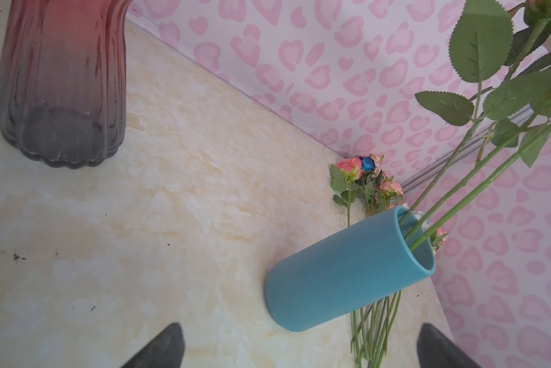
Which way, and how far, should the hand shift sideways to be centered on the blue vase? 6.6 centimeters right
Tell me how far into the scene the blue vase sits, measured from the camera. roughly 25.4 centimeters
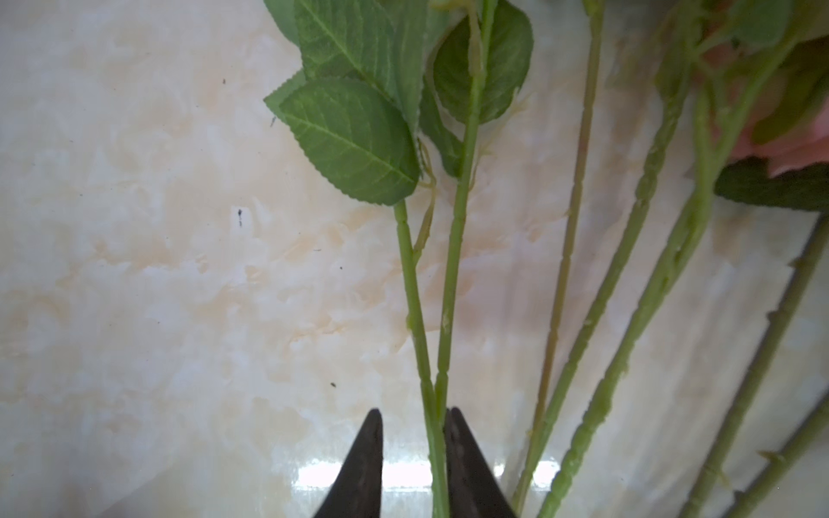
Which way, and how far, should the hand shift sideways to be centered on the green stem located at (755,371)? 14.3 centimeters right
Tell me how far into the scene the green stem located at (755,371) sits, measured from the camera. roughly 11.9 centimeters
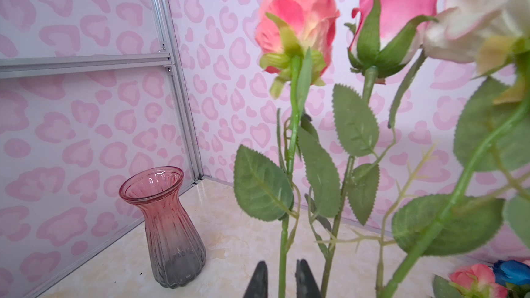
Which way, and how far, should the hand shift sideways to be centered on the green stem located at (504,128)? 10.2 centimeters right
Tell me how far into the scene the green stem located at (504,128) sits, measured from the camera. roughly 9.2 centimeters
